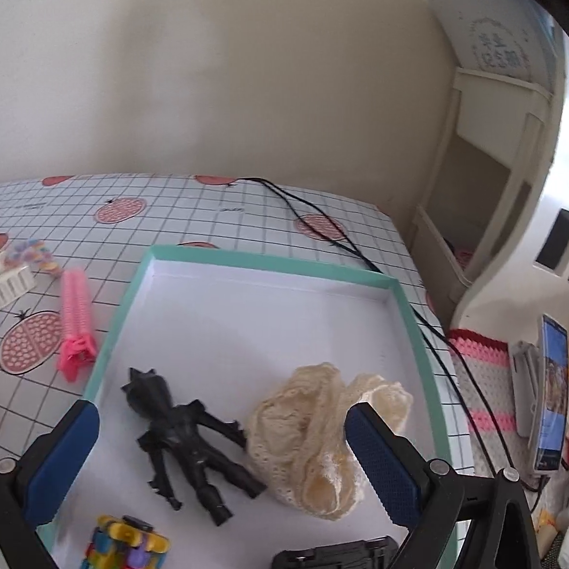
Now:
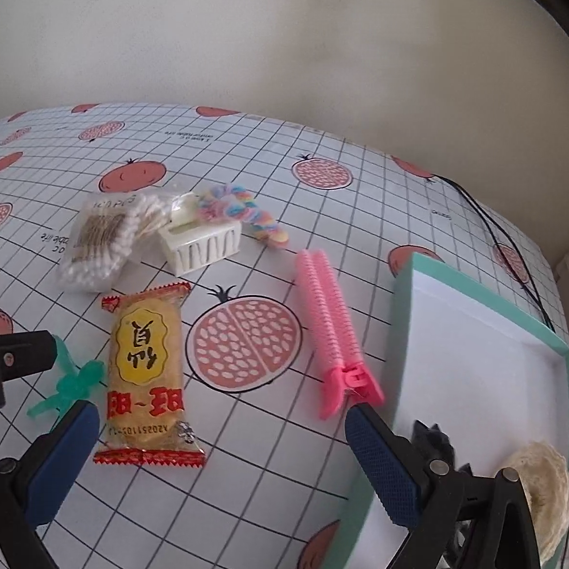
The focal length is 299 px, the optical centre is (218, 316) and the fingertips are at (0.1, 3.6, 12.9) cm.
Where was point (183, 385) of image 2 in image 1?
out of view
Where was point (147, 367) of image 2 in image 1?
out of view
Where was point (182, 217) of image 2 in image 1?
out of view
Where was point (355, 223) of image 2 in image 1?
[132, 241]
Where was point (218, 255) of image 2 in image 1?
[21, 290]
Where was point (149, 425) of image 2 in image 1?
out of view
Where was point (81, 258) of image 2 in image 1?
out of view
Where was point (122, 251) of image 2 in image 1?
out of view
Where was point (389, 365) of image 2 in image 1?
[110, 334]
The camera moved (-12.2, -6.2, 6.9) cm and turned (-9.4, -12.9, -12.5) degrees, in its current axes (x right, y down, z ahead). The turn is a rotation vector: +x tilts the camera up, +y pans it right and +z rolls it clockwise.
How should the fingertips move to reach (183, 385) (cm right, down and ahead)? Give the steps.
Same point in image 1: out of view, so can't triangulate
Depth: about 14.3 cm
Right of the camera = (x - centre x) * depth / focal length = (183 - 218) * 14.3 / 299 = -1.7 cm
Down from the camera = (y - centre y) * depth / focal length = (385 - 316) * 14.3 / 299 = 3.3 cm
From the fingertips = (right, down, depth) - fingertips = (-1.7, 3.3, 14.3) - (0.1, 3.6, 12.9) = (-1.8, -0.3, 1.4) cm
Between the fingers? maybe
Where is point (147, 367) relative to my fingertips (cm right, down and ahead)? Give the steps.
Same point in image 1: out of view, so can't triangulate
Depth: about 14.2 cm
Right of the camera = (x - centre x) * depth / focal length = (147 - 218) * 14.2 / 299 = -3.4 cm
Down from the camera = (y - centre y) * depth / focal length = (367 - 316) * 14.2 / 299 = 2.4 cm
From the fingertips = (right, down, depth) - fingertips = (-3.4, 2.4, 14.2) - (0.1, 3.6, 12.9) = (-3.5, -1.2, 1.3) cm
Between the fingers? no
